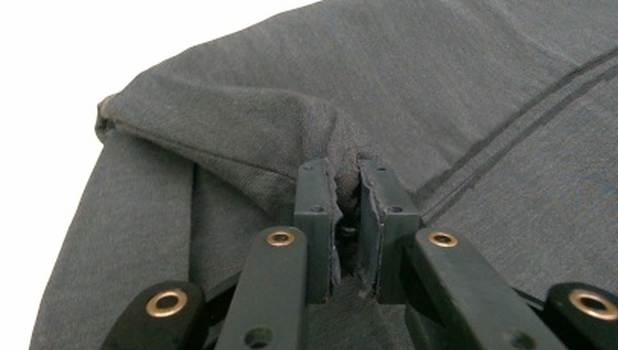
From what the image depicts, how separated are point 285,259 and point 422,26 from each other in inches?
8.30

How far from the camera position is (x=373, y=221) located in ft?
0.279

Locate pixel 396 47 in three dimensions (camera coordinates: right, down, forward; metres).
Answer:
(0.057, -0.082, 0.211)

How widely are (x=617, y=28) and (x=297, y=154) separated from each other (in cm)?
26.4

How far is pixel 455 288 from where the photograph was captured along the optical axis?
0.057m

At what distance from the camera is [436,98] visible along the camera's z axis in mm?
191

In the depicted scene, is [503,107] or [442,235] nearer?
[442,235]

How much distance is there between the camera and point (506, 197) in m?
0.160

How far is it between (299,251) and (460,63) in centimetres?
19.1

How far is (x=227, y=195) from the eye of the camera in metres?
0.160

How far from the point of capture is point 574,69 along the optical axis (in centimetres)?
20.7

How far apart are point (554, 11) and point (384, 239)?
0.270 m

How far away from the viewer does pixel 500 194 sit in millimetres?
161

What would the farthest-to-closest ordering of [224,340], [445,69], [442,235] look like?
[445,69] → [442,235] → [224,340]

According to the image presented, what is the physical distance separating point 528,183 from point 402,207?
122 mm

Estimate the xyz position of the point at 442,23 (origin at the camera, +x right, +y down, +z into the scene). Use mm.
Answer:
(91, -104, 222)

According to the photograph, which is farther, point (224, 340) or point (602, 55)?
point (602, 55)

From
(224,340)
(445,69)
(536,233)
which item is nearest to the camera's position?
(224,340)

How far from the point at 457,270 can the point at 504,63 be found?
0.646 ft

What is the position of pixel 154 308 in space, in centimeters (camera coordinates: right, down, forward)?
(-2.7, 2.3, 5.7)

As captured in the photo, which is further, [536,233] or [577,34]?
[577,34]

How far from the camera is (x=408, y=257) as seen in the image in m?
0.074

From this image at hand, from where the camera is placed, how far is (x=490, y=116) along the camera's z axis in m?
0.184
